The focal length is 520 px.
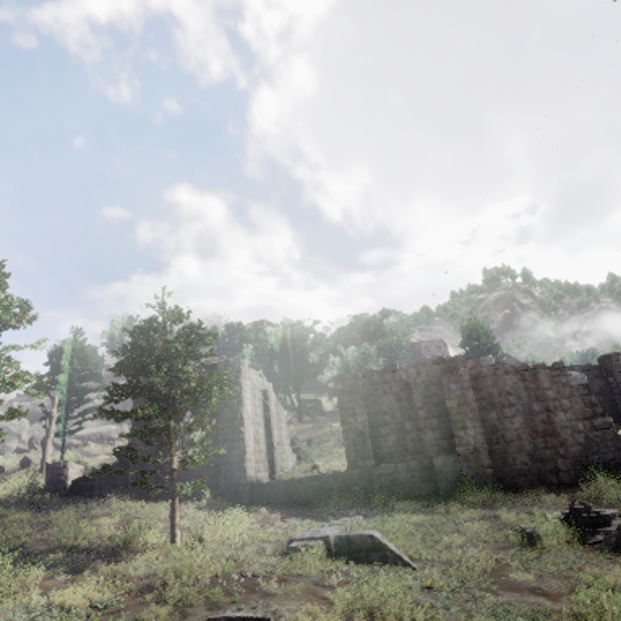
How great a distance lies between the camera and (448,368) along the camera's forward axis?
83.8 ft

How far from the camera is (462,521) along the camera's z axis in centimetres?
1979

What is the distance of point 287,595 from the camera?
11.9 m

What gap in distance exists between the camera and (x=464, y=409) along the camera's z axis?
2460 cm

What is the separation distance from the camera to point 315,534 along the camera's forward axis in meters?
16.2

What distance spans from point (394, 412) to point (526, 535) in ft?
31.3

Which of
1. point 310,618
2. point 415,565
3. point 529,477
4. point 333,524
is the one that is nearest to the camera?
point 310,618

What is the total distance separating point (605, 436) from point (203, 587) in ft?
60.5

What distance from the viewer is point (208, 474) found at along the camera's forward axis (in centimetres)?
2645

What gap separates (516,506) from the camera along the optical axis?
20686 millimetres

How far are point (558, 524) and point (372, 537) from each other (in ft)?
18.7

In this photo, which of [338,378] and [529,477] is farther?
[338,378]

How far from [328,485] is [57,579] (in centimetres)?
1358

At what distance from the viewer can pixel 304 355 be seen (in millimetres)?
67317

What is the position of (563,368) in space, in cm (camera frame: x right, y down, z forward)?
(1538, 328, 3293)

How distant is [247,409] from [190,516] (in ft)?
23.8

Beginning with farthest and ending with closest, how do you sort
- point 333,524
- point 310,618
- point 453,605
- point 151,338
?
point 333,524
point 151,338
point 453,605
point 310,618

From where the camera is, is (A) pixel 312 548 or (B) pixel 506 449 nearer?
(A) pixel 312 548

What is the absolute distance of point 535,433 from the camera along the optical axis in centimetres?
2399

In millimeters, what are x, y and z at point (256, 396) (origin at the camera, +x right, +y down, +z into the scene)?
(-3122, 4688, 30659)

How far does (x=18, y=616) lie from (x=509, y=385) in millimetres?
20357

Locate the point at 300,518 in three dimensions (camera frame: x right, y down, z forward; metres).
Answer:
(-0.43, 7.91, 21.61)

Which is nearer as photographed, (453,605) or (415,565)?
(453,605)
